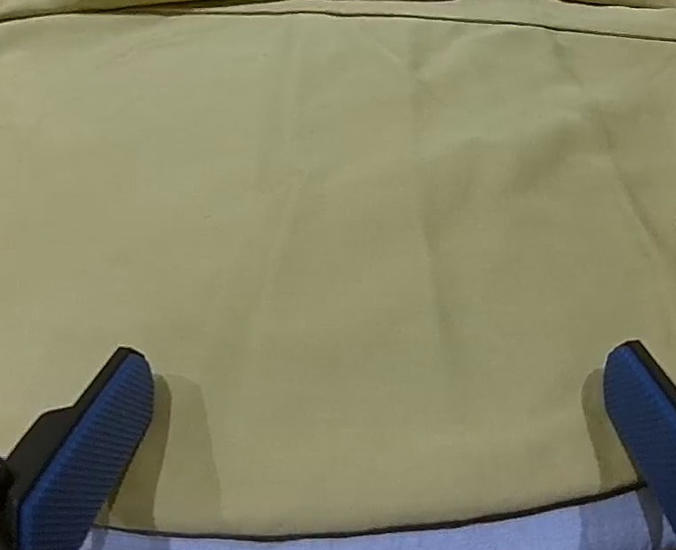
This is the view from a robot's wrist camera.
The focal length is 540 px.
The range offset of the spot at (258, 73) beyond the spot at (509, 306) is 63 mm.
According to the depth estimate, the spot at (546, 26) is 193 mm from the camera.
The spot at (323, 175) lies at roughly 151 mm from the camera.
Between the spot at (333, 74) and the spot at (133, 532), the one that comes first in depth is the spot at (133, 532).
